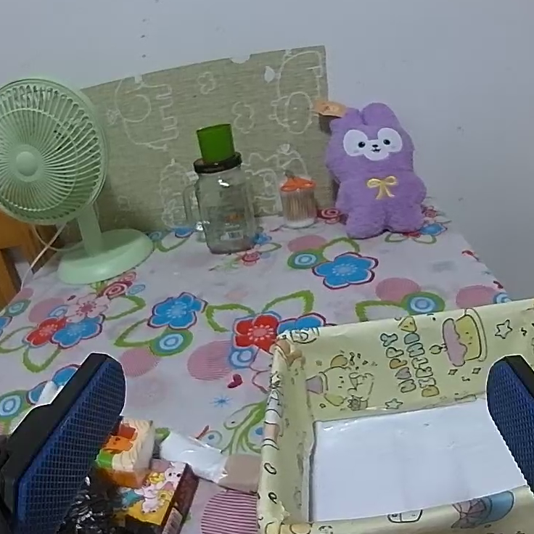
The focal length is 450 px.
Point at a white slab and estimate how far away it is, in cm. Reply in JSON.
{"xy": [387, 463], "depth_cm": 28.1}
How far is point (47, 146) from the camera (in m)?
0.51
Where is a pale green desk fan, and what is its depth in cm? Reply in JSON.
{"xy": [40, 142], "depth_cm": 50.0}
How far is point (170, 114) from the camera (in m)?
0.72
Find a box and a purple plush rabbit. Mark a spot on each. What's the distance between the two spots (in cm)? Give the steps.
Box: at (390, 371), depth ≈ 30.1 cm
Purple plush rabbit: at (371, 149), depth ≈ 65.4 cm
Gap across the image ≈ 22.5 cm
Depth gap = 65.4 - 30.1 = 35.3 cm
Straight-line distance = √(gap across the image² + depth gap²) = √(22.5² + 35.3²) = 41.9 cm
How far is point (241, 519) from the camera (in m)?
0.26
